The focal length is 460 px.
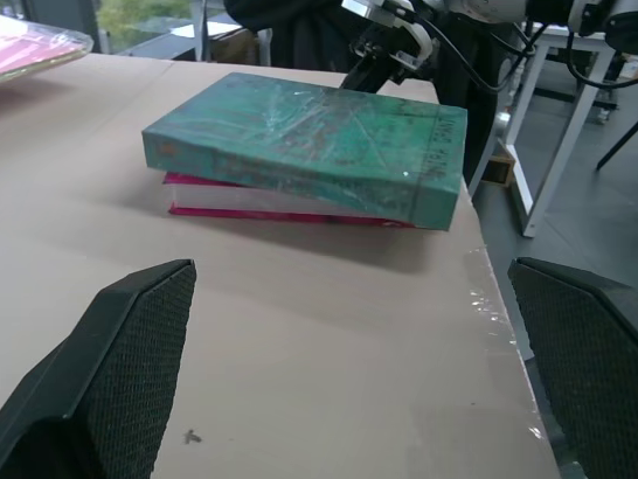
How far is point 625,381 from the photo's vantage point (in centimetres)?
6.7

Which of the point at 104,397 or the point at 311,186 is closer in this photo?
the point at 104,397

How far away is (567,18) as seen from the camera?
1.306 ft

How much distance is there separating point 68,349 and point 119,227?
30.2 centimetres

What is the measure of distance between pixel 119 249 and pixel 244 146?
0.378 ft

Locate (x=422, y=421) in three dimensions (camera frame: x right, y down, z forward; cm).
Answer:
(5.2, 9.1, 23.0)

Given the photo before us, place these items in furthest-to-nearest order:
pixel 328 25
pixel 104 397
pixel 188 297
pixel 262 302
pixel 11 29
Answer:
1. pixel 328 25
2. pixel 11 29
3. pixel 262 302
4. pixel 188 297
5. pixel 104 397

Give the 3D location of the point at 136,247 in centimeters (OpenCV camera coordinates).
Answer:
(-13.0, 0.6, 32.3)

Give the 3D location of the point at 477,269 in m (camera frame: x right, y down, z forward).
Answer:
(0.113, 0.021, 0.329)

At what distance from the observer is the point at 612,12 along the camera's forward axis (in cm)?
36.0

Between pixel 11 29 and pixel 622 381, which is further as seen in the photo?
pixel 11 29

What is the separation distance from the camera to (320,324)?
0.275 metres

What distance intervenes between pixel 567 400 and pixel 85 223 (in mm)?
344

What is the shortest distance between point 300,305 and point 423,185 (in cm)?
11.4

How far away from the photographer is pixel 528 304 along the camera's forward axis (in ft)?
0.316

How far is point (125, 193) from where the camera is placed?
38.0 centimetres

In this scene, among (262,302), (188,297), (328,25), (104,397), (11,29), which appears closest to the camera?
(104,397)

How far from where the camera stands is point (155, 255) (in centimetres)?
31.7

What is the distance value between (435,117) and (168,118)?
0.732 feet

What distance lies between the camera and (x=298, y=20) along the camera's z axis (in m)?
0.932

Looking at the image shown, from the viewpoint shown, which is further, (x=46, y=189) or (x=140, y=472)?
(x=46, y=189)

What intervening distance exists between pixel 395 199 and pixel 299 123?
0.114 m

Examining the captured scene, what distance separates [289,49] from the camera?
976mm
